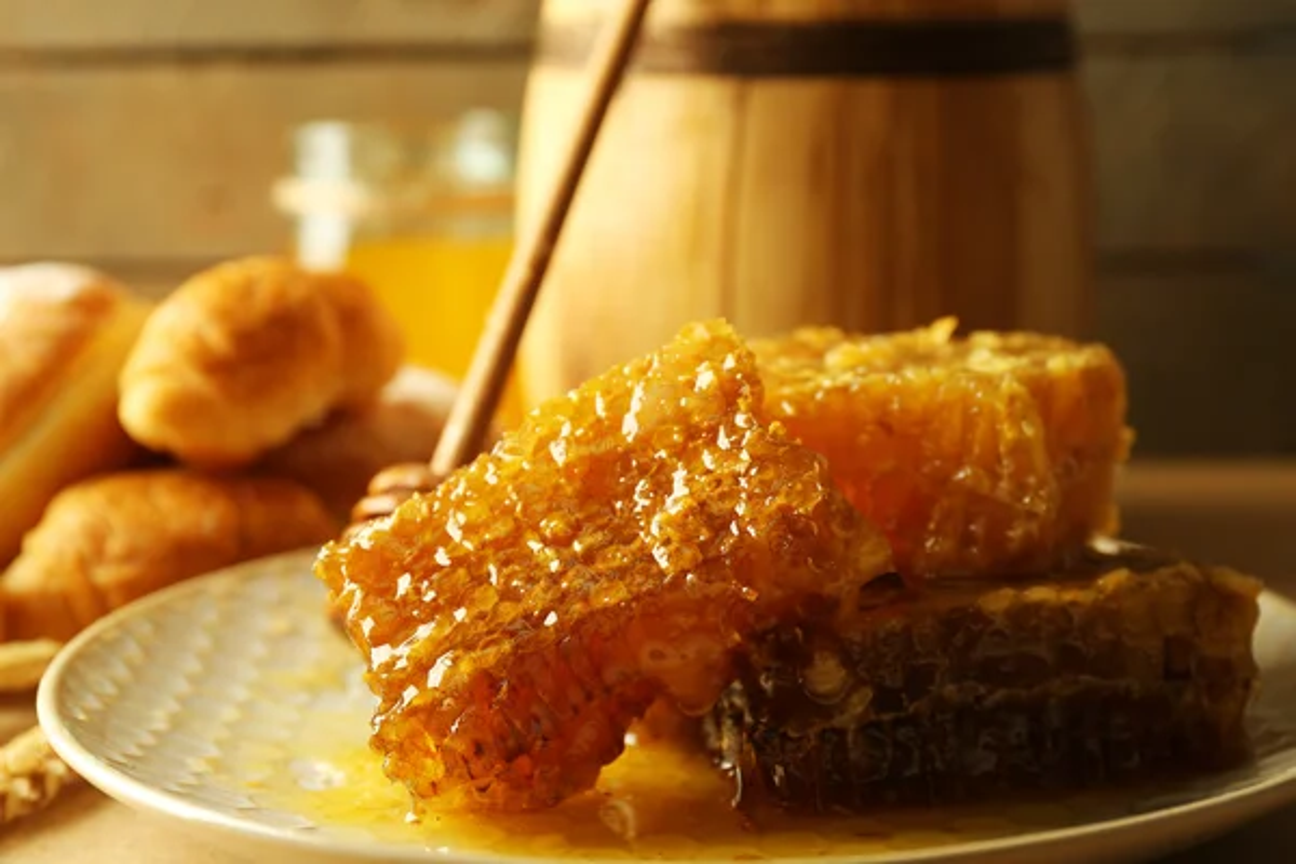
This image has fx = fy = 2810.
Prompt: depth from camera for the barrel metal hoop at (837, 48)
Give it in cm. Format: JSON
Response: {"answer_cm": 67.7}

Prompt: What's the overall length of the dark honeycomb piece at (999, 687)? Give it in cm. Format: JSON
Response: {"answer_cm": 10.0}

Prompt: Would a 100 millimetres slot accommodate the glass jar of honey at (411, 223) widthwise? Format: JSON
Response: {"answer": true}

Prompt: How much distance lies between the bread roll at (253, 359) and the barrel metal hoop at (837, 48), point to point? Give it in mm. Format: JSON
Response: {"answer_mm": 159}

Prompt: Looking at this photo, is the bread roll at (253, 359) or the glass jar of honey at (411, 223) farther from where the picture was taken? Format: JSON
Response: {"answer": "glass jar of honey"}

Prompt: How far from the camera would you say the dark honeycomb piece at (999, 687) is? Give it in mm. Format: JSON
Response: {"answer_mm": 515}

